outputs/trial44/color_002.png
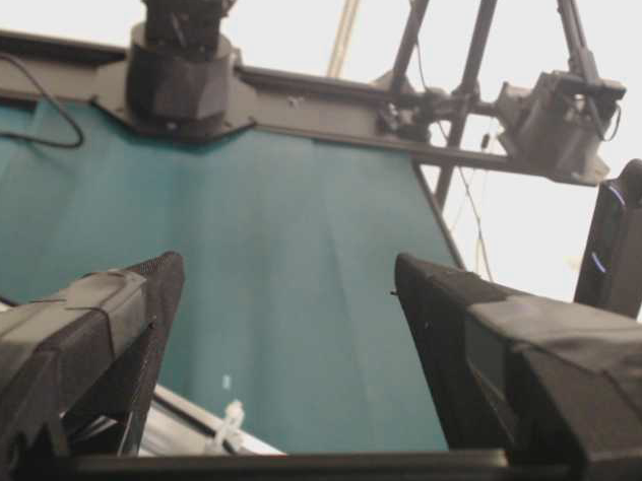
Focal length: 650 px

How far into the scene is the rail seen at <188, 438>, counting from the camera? ~426 millimeters.
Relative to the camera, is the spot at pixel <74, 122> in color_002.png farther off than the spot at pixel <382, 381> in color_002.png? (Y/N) Y.
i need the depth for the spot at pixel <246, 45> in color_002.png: ~1535 millimeters.
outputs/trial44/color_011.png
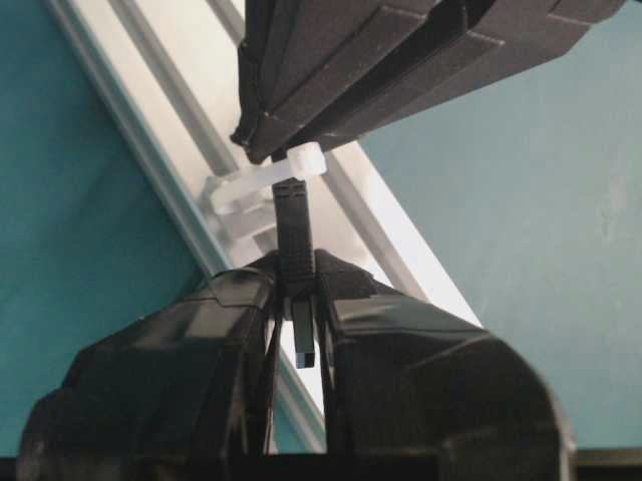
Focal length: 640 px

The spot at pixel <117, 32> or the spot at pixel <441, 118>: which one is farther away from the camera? The spot at pixel <441, 118>.
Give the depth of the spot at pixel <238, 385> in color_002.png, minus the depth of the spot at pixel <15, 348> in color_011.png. 322 millimeters.
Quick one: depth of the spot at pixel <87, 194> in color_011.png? ~200 millimeters.
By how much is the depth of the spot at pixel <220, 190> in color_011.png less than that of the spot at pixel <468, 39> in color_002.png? 731 millimeters.
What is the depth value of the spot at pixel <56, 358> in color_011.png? ~180 millimeters.
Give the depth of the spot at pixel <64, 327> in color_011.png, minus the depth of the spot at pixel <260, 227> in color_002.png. -478 millimeters.
